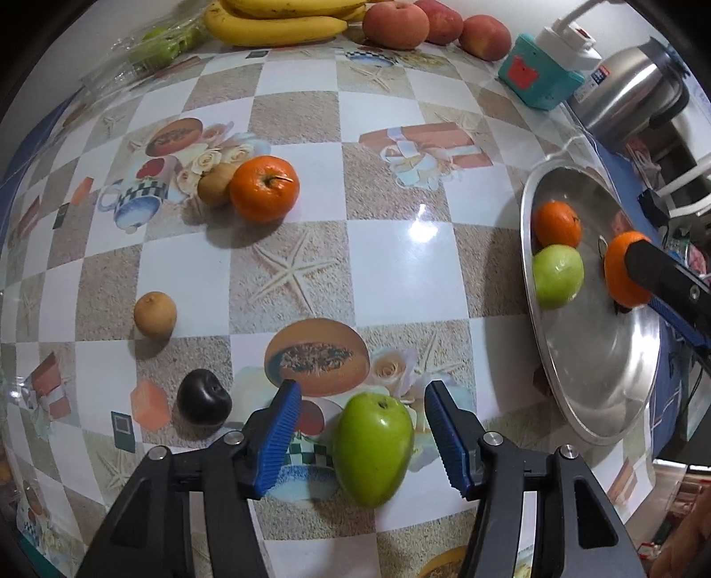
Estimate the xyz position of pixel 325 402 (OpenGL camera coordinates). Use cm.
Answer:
(-1.8, -4.5, -13.3)

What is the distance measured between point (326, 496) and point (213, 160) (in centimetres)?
21.9

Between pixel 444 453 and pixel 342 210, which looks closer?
pixel 444 453

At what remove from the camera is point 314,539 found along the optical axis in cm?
11.7

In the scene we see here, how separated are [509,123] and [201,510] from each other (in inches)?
15.78

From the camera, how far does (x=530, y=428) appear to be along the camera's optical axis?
0.485 feet

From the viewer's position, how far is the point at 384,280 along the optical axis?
14.9 cm

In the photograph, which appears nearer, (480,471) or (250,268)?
(480,471)

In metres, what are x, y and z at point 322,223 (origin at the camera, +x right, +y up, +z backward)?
(-0.021, 0.051, -0.149)

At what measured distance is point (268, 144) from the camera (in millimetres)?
152

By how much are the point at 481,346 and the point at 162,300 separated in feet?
0.587

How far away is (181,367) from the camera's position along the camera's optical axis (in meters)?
0.124

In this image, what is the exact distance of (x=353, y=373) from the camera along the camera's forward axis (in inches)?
5.44

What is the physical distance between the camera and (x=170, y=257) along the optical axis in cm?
13.2

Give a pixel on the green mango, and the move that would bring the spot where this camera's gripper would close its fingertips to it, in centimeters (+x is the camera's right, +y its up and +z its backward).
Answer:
(373, 449), offset (0.6, -2.2, 2.7)

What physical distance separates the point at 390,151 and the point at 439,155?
0.123 ft

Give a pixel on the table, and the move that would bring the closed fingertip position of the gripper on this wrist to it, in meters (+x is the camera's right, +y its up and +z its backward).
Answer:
(213,279), offset (-0.081, 0.053, -0.004)

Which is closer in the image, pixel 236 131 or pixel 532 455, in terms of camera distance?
pixel 532 455

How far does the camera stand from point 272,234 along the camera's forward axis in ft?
0.472
